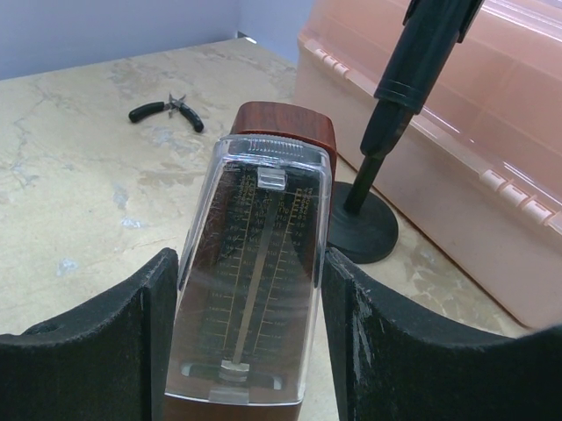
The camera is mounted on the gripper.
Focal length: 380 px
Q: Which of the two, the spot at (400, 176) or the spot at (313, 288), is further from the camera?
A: I think the spot at (400, 176).
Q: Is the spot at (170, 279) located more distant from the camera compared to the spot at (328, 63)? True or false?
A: False
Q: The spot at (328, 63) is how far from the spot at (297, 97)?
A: It comes to 4.1 inches.
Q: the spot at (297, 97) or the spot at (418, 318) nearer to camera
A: The spot at (418, 318) sits closer.
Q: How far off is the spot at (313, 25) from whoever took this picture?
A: Somewhere near 18.5 inches.
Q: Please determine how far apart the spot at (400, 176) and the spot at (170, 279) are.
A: I get 13.5 inches.
